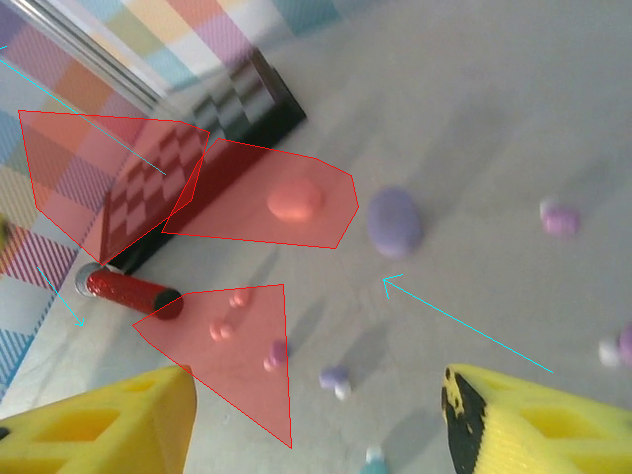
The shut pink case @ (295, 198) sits 31.2 cm from the gripper's fingertips.
